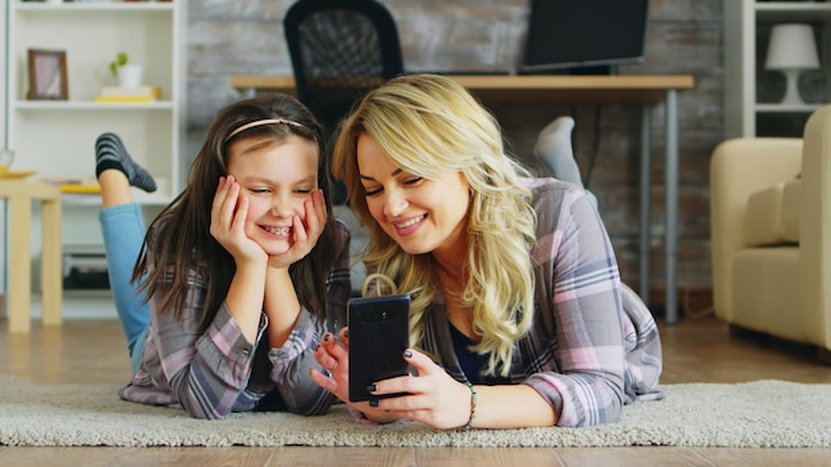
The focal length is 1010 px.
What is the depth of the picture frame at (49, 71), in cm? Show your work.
Edges: (47, 50), (47, 99)
Real size ≈ 18.2 cm
Apparent size = 99 - 50 = 49 px
Depth = focal length * real size / apparent size = 1010 * 18.2 / 49 = 375.1 cm
